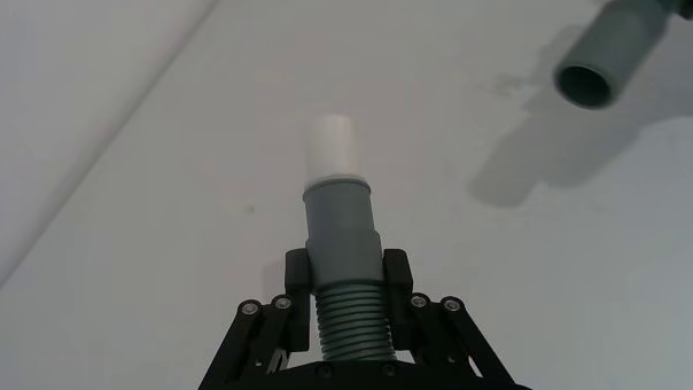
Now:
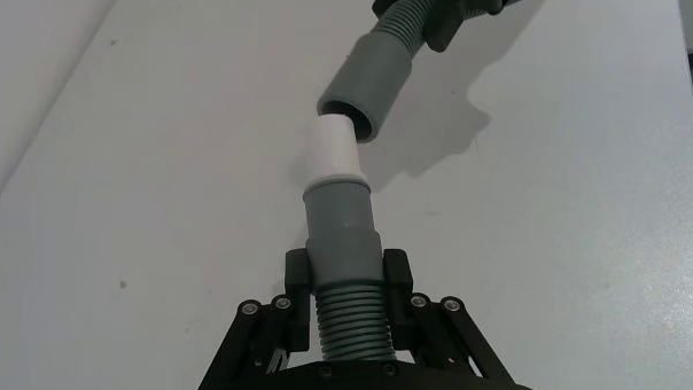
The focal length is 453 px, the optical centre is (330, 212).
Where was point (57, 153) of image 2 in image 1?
[199, 75]
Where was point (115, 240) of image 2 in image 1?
[245, 168]
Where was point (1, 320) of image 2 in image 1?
[135, 223]
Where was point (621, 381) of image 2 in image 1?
out of view
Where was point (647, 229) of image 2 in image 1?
out of view
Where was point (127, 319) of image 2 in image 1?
[250, 247]
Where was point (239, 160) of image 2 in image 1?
[379, 111]
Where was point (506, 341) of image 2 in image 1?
[657, 360]
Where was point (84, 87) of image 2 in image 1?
[230, 15]
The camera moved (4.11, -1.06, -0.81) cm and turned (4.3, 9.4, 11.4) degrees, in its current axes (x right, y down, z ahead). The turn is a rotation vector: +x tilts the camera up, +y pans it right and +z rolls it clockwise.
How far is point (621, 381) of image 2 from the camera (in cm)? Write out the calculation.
Match in image 1: out of view, so can't triangulate
Estimated depth ≈ 23.7 cm
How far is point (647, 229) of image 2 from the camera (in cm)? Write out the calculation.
Match in image 1: out of view, so can't triangulate
Estimated depth ≈ 26.2 cm
